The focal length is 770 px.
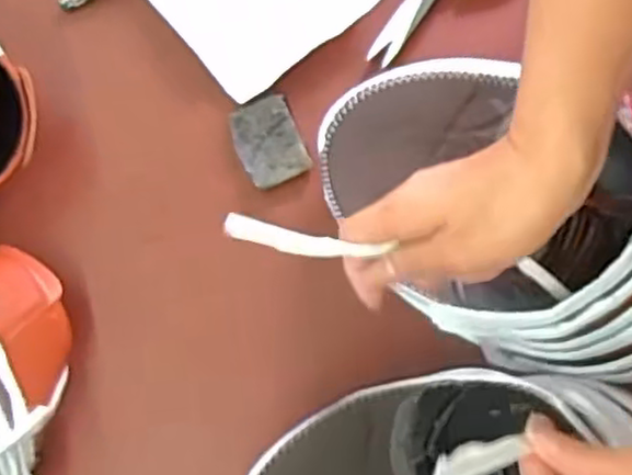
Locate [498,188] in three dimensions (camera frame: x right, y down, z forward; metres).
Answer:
(0.091, -0.025, 0.384)

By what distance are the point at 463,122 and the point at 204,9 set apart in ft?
0.764

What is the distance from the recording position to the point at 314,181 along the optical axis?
59.1cm

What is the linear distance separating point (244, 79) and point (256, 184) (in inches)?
3.38

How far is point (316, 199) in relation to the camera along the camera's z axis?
1.927 feet

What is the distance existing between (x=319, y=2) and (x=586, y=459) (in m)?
0.388

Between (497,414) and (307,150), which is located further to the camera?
(307,150)

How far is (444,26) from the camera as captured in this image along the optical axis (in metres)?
0.621

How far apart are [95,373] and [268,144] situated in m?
0.210

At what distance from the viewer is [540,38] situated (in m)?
0.377

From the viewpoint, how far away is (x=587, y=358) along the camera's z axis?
0.490 metres

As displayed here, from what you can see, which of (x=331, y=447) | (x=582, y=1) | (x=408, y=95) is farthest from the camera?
(x=408, y=95)

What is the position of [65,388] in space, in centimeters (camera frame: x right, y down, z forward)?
(-17.4, 10.3, 54.3)

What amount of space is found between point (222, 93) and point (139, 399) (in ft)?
0.779

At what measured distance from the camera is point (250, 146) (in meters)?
0.594

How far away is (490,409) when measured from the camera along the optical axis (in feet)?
1.646

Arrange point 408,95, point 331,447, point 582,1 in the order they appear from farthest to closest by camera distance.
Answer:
point 408,95, point 331,447, point 582,1

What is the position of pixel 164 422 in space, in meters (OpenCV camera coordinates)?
(-0.105, 0.126, 0.545)

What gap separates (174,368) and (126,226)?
11.6cm

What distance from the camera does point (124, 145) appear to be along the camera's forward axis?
607mm

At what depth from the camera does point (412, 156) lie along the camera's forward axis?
0.533 m

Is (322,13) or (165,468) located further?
(322,13)
